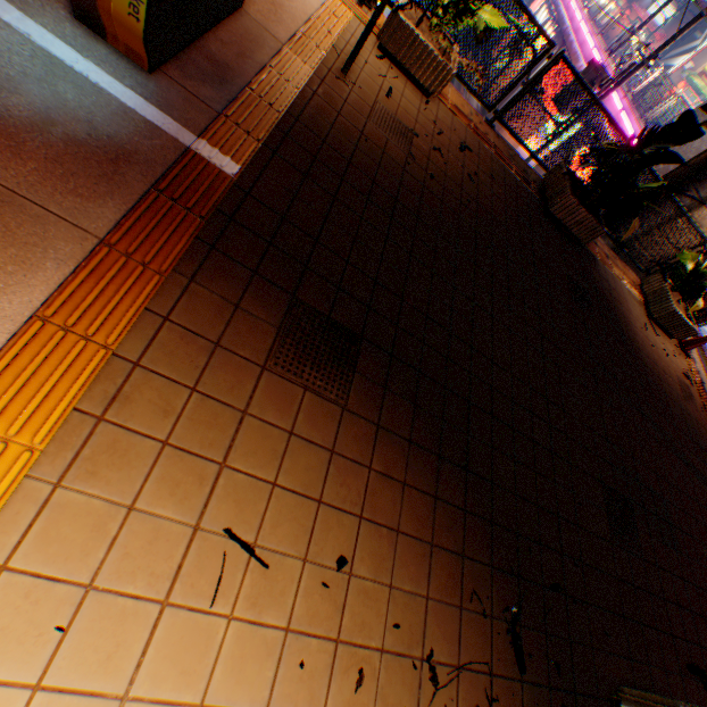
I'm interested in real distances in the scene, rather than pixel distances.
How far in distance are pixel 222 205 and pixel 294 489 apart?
1.86 meters

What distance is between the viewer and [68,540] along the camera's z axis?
140cm

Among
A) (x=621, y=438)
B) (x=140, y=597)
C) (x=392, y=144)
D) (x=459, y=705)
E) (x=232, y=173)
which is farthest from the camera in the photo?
(x=621, y=438)

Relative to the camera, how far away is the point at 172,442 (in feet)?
5.66

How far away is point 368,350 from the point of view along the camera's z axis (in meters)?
2.67

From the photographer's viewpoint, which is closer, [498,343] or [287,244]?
[287,244]

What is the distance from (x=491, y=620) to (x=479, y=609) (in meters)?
0.13

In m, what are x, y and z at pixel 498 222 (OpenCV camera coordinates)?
(1.95, -1.77, 4.90)

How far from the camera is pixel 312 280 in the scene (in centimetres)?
261

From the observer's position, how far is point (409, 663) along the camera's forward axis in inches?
77.9

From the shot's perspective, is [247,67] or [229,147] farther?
[247,67]

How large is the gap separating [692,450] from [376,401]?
20.8 feet

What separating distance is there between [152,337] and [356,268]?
1.62m

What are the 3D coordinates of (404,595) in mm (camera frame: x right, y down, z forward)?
(291, 1394, 2109)

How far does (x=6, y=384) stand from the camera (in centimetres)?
146

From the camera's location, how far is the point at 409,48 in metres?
4.64

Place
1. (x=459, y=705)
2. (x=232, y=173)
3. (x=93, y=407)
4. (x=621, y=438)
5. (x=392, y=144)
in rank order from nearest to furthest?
(x=93, y=407) → (x=459, y=705) → (x=232, y=173) → (x=392, y=144) → (x=621, y=438)

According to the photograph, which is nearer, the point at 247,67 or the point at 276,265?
the point at 276,265

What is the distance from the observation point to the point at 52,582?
1336 millimetres

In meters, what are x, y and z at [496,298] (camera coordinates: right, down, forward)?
(1.59, -0.62, 4.07)

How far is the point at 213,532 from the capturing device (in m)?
1.68

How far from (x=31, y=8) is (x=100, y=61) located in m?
0.41

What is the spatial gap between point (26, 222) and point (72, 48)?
53.0 inches
